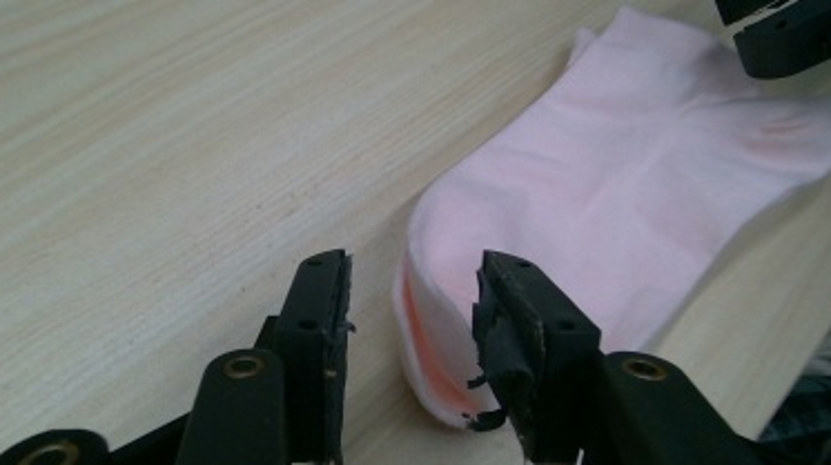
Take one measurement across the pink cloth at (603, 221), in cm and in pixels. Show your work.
Physical span ≈ 8.0 cm
Edges: (511, 124), (681, 303)
Span in pixels = √((681 − 511)² + (303 − 124)²) = 247 px
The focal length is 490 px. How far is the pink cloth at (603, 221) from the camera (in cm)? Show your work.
Depth = focal length × physical span ÷ span in pixels = 490 × 8.0 ÷ 247 = 15.9 cm
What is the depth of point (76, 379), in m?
0.131
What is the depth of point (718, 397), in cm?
14.7
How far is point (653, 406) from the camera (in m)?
0.062
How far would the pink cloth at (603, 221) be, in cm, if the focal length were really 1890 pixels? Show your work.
Depth = focal length × physical span ÷ span in pixels = 1890 × 8.0 ÷ 247 = 61.2 cm
